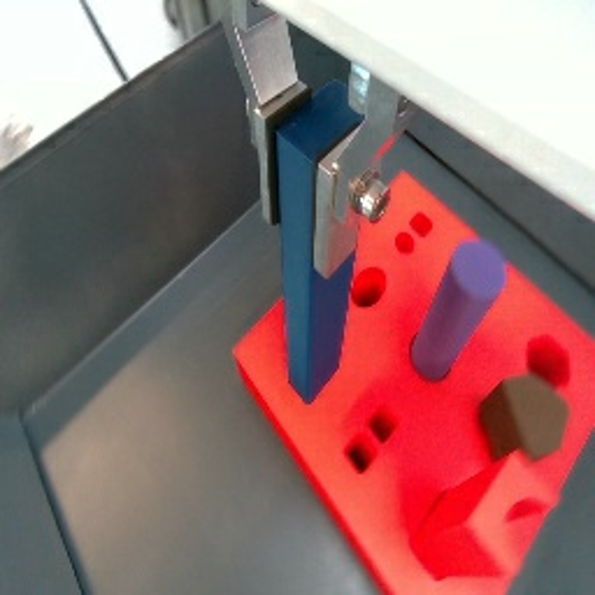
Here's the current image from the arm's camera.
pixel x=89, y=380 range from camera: 35.8 cm
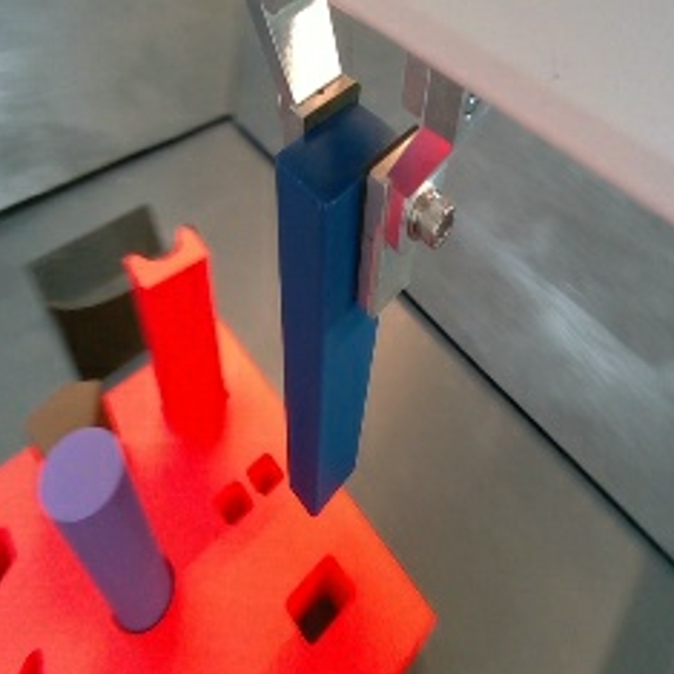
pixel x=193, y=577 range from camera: 25.5 cm
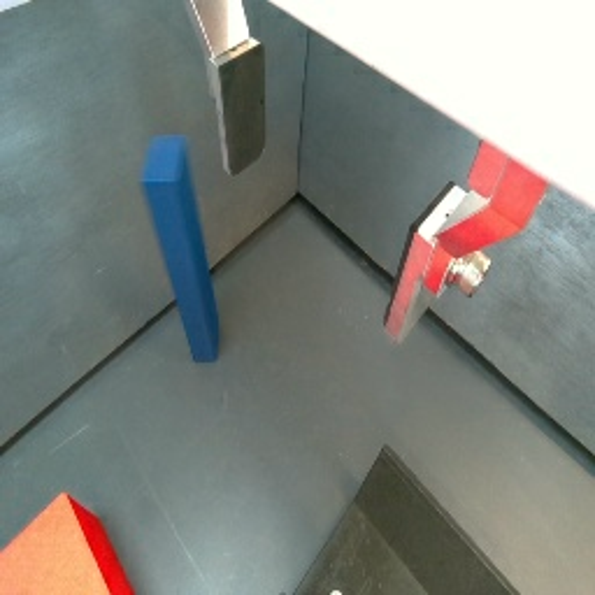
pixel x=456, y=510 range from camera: 26.5 cm
